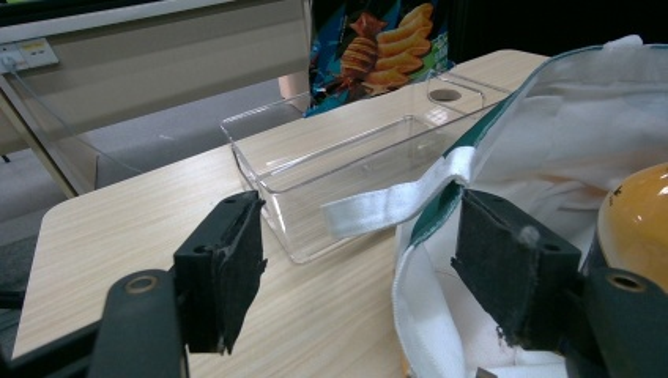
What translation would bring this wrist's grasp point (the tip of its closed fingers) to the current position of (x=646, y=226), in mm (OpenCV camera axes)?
(102, 6, 7)

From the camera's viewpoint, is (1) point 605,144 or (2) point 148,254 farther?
(2) point 148,254

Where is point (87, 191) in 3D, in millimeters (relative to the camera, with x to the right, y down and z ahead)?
(-1082, 8, 1490)

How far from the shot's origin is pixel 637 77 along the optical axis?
9.44 inches

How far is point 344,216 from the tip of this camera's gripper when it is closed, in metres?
0.104

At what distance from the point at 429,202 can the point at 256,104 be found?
2.209m

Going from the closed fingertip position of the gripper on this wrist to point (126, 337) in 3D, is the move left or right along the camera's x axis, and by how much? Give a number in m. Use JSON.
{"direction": "left", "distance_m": 0.040}

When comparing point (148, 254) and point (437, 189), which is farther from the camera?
point (148, 254)

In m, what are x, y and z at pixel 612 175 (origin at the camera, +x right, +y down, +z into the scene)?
(0.229, -0.011, 0.279)

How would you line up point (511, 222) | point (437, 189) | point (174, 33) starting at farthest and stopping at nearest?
point (174, 33) > point (437, 189) > point (511, 222)

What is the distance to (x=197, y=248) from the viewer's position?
0.069m

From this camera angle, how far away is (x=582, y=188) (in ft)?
0.947

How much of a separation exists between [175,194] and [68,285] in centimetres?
13.4

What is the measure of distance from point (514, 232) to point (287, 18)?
1.653 meters

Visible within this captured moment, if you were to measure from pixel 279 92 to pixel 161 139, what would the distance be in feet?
2.737

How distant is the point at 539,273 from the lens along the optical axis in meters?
0.069

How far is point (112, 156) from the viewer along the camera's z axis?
1.850 m

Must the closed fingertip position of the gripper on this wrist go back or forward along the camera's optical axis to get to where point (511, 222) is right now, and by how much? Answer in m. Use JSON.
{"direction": "back", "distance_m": 0.033}

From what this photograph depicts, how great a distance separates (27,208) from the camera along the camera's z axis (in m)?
1.553

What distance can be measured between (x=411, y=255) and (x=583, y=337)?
8.0 centimetres

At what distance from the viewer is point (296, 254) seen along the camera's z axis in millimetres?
304

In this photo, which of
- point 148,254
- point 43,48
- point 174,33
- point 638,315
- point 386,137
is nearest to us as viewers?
point 638,315

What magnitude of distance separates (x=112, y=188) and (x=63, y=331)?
7.92 inches

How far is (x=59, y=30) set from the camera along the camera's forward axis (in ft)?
3.791

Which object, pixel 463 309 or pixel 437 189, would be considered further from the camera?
pixel 463 309

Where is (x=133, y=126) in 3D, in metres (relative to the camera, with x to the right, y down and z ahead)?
(-1.255, -0.393, 2.126)

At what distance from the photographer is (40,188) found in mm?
1692
